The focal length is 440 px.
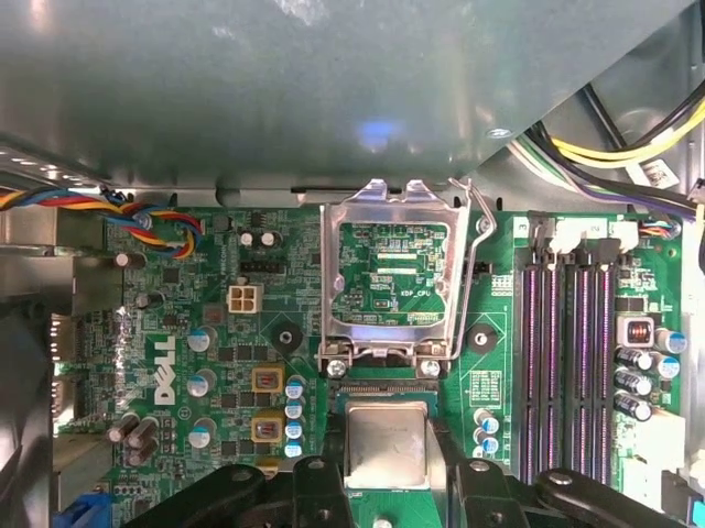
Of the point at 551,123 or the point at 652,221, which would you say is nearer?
the point at 652,221

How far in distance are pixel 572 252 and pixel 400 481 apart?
105 millimetres

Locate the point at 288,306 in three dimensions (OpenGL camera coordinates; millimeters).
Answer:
(-25, -14, -167)

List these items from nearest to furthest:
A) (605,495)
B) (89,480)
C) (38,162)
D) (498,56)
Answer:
(498,56), (605,495), (38,162), (89,480)

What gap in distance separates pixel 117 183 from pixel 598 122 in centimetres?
19.3

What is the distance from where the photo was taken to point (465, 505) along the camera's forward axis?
9.4 centimetres

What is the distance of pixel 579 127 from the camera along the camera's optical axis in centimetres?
17.9

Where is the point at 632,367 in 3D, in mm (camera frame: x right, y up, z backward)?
(105, -37, -162)

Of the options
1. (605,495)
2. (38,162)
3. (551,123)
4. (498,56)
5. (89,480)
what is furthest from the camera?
(551,123)

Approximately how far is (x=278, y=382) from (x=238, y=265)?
0.152ft

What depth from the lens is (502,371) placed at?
0.553 feet

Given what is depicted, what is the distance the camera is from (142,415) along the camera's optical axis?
0.17m

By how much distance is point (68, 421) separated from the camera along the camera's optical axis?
0.526 ft

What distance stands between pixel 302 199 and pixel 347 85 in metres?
0.10

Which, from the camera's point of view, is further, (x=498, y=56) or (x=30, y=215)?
(x=30, y=215)

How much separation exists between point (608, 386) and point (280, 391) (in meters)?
0.12

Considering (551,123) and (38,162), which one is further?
(551,123)

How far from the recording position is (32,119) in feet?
0.31

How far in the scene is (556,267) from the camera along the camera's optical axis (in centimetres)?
16.2

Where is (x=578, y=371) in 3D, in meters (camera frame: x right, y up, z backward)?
(0.085, -0.038, -0.163)

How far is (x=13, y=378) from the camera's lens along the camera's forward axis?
106 mm

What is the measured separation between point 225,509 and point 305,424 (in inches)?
2.84

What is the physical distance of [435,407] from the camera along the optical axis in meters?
0.16
